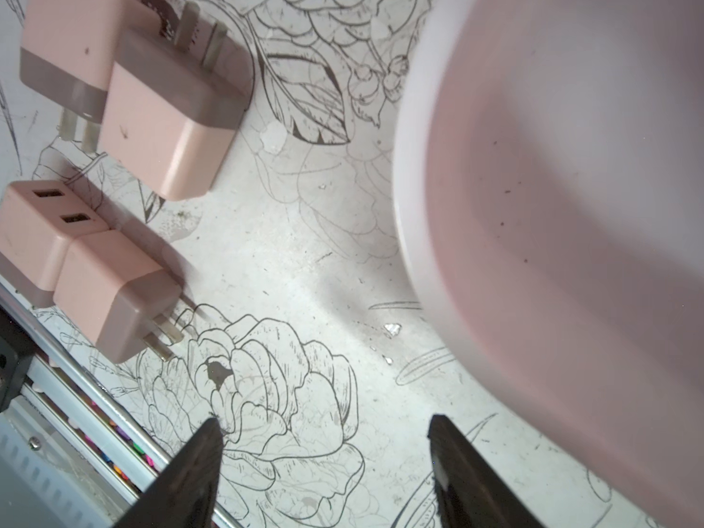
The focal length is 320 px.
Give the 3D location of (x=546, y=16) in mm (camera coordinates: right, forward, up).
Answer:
(59, 100, 70)

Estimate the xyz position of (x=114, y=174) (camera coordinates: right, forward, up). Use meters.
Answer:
(-0.117, 0.147, 0.041)

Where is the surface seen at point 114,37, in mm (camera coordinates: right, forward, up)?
(-86, 106, 76)

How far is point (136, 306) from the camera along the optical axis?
131 millimetres

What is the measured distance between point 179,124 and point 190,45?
1.69 inches

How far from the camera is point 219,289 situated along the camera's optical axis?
150 millimetres

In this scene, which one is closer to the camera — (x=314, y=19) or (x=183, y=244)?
(x=314, y=19)

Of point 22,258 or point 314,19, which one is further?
point 22,258

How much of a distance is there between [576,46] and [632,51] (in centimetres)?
1.4

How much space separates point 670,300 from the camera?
4.49 inches

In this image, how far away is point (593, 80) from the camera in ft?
0.34

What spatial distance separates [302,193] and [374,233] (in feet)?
0.11

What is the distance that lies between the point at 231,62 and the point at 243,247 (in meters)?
0.07

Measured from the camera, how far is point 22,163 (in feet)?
0.52

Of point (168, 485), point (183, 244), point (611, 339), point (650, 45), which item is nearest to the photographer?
point (168, 485)

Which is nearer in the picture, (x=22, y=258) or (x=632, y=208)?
(x=632, y=208)

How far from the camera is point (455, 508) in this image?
0.286ft

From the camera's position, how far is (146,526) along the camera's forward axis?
0.194ft

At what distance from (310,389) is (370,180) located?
9.5cm

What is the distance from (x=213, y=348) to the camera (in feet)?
0.53

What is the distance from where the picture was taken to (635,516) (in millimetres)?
136

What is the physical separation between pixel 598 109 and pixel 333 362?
0.13m

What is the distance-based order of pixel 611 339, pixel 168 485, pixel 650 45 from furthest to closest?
pixel 611 339 > pixel 650 45 > pixel 168 485
